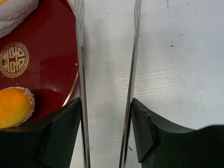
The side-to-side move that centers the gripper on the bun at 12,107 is 13 centimeters to the left.
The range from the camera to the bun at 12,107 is 19 centimeters.
